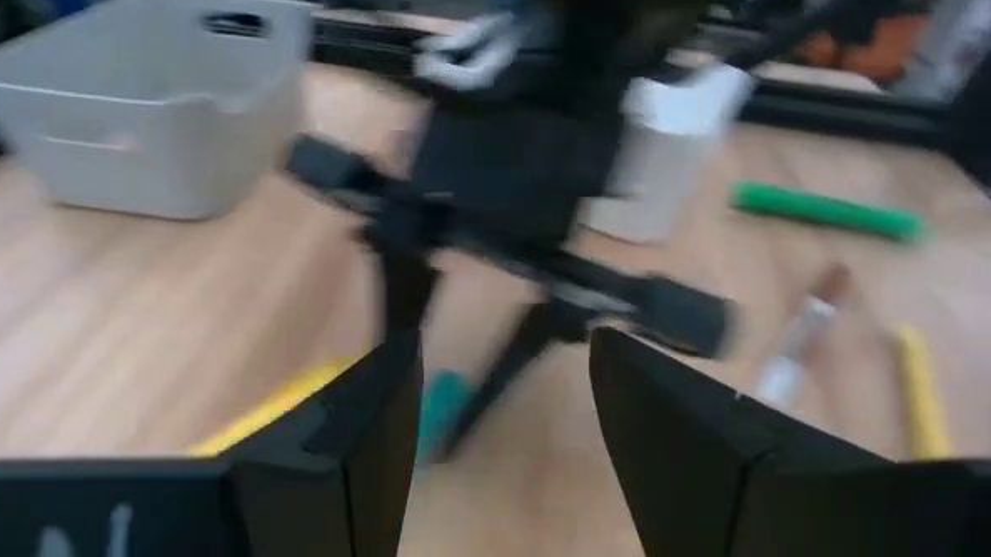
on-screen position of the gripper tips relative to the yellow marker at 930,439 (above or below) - Above.
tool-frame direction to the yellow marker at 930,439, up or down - Down.
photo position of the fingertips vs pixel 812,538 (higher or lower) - Higher.
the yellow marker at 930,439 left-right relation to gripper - Right.
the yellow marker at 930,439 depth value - 23.4 centimetres.
